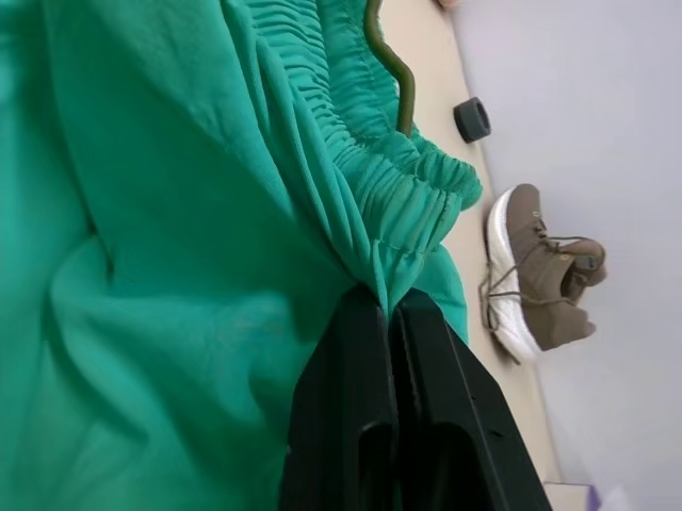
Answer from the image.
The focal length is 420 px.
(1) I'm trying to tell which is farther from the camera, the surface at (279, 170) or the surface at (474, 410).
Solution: surface at (279, 170)
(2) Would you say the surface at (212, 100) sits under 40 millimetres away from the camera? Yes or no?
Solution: No.
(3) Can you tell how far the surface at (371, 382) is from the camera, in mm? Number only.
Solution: 64
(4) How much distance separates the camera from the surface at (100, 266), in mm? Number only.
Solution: 118
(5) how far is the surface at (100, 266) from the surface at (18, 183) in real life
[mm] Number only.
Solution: 34
